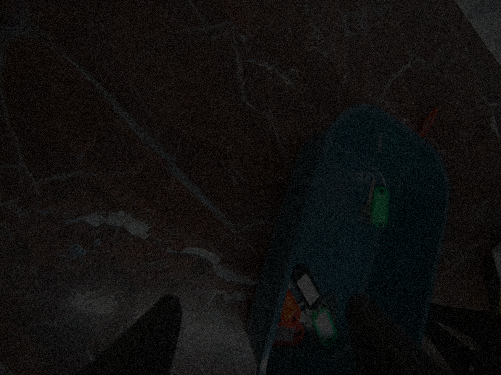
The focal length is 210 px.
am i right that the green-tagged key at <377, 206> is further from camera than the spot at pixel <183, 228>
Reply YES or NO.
YES

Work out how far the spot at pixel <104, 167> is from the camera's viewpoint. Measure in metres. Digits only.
0.169

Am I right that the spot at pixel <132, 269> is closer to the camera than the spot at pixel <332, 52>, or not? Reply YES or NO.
YES

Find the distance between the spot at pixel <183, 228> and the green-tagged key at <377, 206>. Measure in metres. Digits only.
0.223

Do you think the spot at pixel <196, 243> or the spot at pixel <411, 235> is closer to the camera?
spot at pixel <196, 243>

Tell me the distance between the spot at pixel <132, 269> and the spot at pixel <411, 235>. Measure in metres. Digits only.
0.276

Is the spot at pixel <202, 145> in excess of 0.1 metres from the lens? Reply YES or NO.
YES

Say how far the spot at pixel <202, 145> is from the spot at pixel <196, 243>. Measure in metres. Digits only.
0.083

